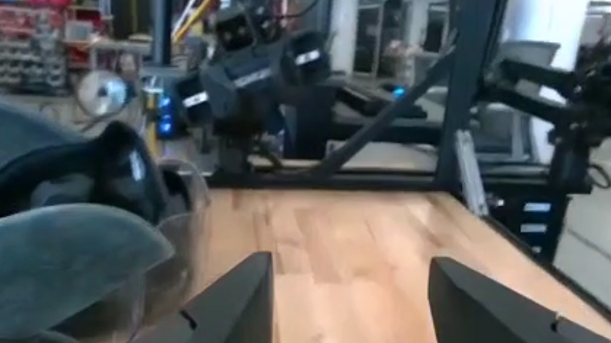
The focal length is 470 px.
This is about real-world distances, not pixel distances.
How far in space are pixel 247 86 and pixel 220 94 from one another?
0.032 meters

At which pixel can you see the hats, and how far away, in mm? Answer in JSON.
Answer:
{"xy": [5, 261], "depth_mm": 201}

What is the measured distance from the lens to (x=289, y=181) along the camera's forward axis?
77.8 cm

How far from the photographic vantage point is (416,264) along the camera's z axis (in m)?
0.534

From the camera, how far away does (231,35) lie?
58.7 centimetres

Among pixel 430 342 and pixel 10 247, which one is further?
pixel 430 342

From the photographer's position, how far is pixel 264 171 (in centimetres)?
80.1

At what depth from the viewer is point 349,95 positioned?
1349 mm

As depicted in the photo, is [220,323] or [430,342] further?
[430,342]

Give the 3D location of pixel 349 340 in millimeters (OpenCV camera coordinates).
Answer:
(36, 140, 384)

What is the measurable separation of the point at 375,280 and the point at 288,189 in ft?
0.986

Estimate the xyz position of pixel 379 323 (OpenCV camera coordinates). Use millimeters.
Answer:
(66, 135, 414)

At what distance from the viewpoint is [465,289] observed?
0.282 feet

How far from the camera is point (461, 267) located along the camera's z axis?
9.6cm

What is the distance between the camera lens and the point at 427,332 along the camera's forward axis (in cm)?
40.8

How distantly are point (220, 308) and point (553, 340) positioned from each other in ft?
0.165

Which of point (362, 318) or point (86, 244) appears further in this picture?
point (362, 318)

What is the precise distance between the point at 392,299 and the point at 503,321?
1.301ft
